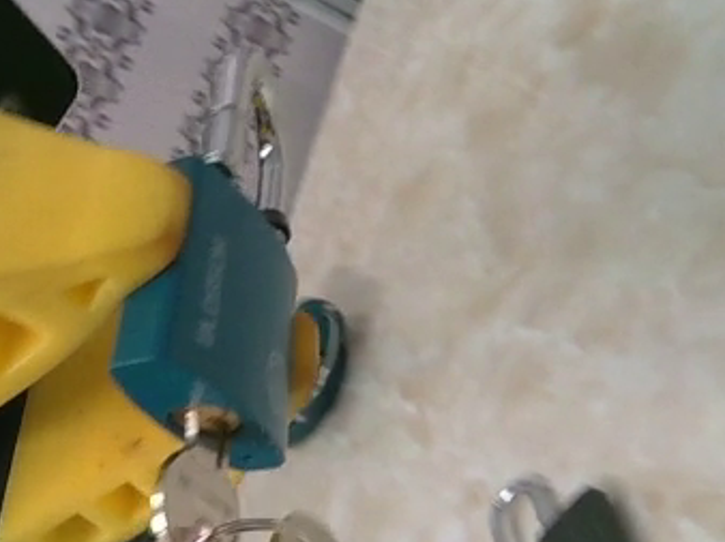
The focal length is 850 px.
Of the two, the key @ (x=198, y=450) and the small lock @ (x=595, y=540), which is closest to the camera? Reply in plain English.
Of the key @ (x=198, y=450) and the small lock @ (x=595, y=540), the lower depth value goes to the key.
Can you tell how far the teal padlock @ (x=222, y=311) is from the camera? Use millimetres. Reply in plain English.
The depth of the teal padlock @ (x=222, y=311) is 115 millimetres.
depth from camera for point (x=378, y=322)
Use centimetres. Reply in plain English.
From the viewpoint of this photo, point (x=378, y=322) is 50.1 centimetres away.
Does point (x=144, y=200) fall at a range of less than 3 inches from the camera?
No.
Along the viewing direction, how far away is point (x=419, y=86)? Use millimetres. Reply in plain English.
The distance between the lens and point (x=419, y=86) is 587 millimetres.
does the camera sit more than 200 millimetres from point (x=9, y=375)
No.
